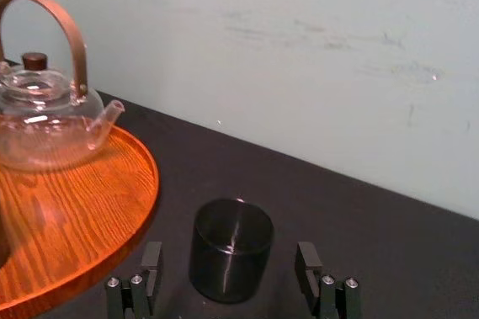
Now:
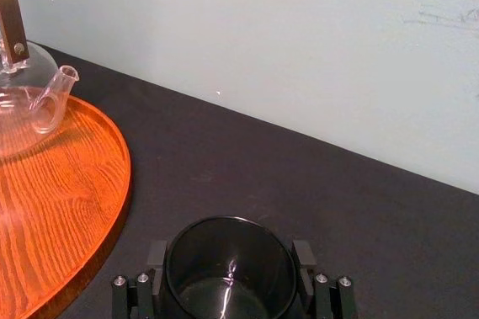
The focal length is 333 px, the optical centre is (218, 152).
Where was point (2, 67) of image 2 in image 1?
[70, 101]
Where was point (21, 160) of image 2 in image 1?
[75, 168]
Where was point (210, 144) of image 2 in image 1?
[214, 160]
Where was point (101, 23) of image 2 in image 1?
[126, 66]
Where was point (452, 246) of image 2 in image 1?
[391, 230]
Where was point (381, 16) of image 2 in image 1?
[338, 67]
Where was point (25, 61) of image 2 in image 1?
[84, 97]
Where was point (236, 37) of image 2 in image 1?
[234, 80]
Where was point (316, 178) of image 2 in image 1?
[294, 185]
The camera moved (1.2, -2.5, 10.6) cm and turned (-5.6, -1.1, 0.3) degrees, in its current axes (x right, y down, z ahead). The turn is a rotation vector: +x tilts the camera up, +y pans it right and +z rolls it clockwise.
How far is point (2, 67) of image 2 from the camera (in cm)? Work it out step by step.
In image 1: (70, 101)
Lens distortion: small
With the camera's turn undone = (70, 101) rotated by (5.6, 1.1, -0.3) degrees = (74, 68)
Parallax in x = 74 − 2 = 72 px
Pixels from centre = 74 − 218 = -144 px
Depth = (focal length × move right − pixels from centre × move ahead) ÷ parallax = (333 × 1.2 − (-144) × 10.6) ÷ 72 = (399.6 − (-1526.4)) ÷ 72 = 1926 ÷ 72 = 26.8 cm
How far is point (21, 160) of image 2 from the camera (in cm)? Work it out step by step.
In image 1: (75, 168)
Lens distortion: small
With the camera's turn undone = (75, 168) rotated by (5.6, 1.1, -0.3) degrees = (83, 136)
Parallax in x = 83 − 21 = 62 px
Pixels from centre = 83 − 218 = -135 px
Depth = (focal length × move right − pixels from centre × move ahead) ÷ parallax = (333 × 1.2 − (-135) × 10.6) ÷ 62 = (399.6 − (-1431)) ÷ 62 = 1830.6 ÷ 62 = 29.5 cm
